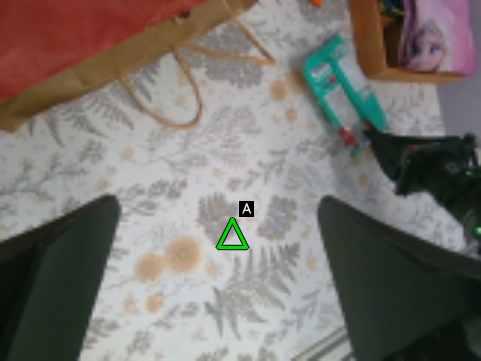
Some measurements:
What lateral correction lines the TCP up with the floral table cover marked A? Looks like 1.4 centimeters right.
